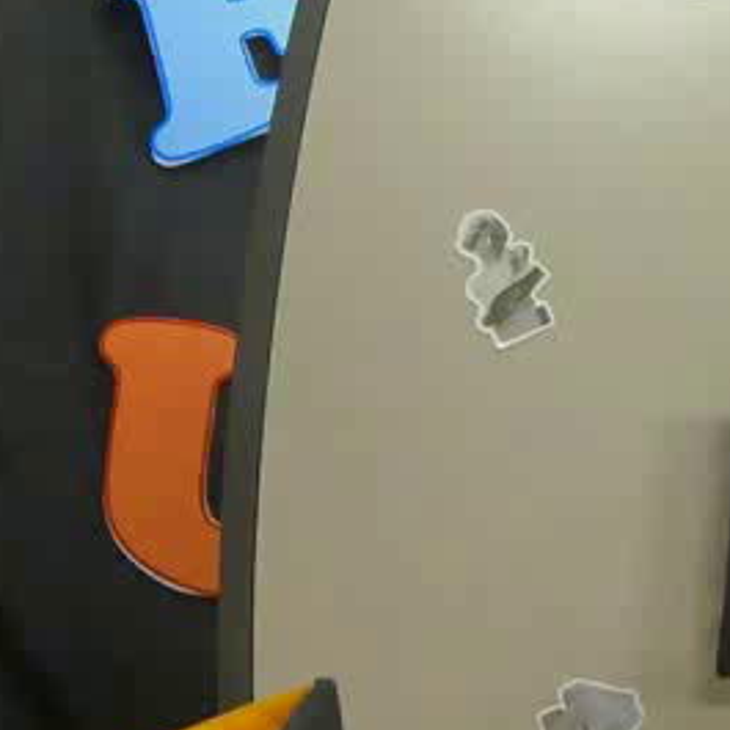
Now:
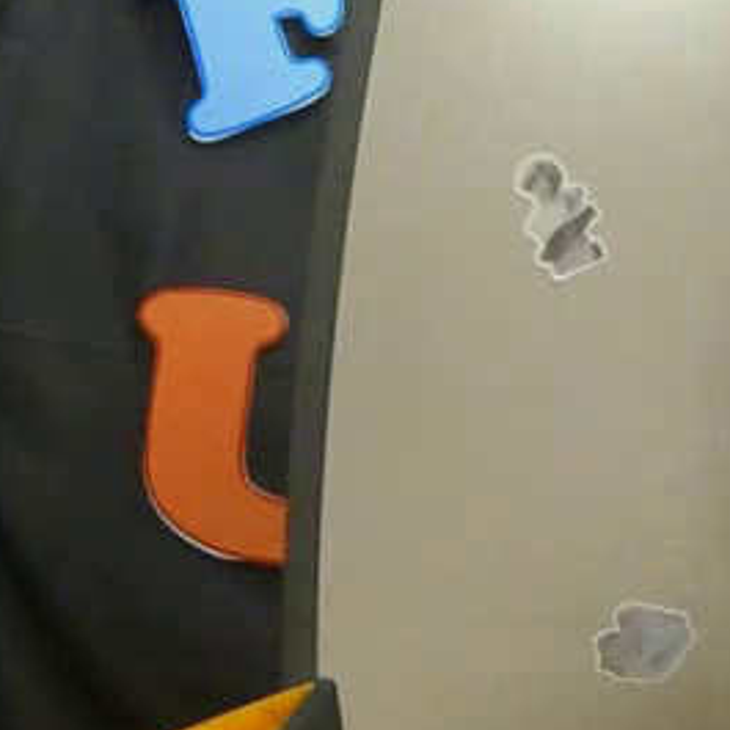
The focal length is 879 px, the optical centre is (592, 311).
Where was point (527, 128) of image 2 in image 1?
[474, 170]
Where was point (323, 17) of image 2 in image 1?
[287, 39]
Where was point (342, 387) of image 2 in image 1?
[274, 424]
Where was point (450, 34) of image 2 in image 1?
[395, 69]
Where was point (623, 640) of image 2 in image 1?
[569, 717]
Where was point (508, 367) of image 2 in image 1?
[450, 427]
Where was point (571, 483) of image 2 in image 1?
[515, 547]
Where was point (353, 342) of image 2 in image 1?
[286, 382]
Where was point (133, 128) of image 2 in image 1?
[97, 150]
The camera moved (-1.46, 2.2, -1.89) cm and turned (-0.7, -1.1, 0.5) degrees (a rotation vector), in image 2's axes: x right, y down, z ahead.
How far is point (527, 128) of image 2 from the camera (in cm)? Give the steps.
In image 1: (474, 170)
Lens distortion: too large to triangulate
Depth by eye ≈ 38.5 cm
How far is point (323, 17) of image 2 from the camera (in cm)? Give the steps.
In image 1: (287, 39)
Lens distortion: too large to triangulate
Depth by eye ≈ 88.8 cm
